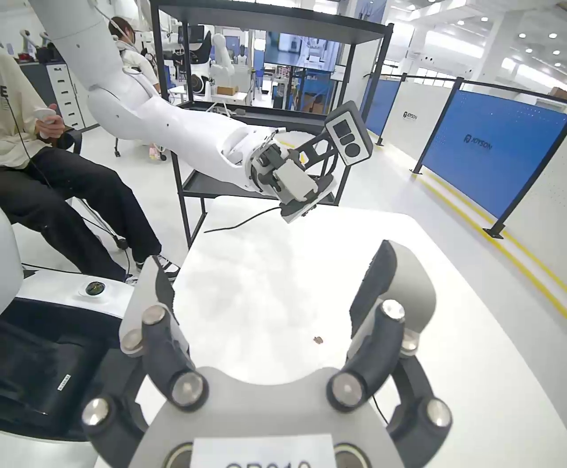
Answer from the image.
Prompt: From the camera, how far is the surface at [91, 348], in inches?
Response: 22.2 in.

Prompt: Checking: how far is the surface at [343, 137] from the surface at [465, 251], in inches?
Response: 74.6 in.

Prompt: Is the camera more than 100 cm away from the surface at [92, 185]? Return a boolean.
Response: False

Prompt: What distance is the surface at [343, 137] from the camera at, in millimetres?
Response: 258 mm.

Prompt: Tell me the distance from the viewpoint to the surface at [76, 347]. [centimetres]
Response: 55.7 cm.

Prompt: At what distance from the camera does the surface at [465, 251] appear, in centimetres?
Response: 151.7 cm.

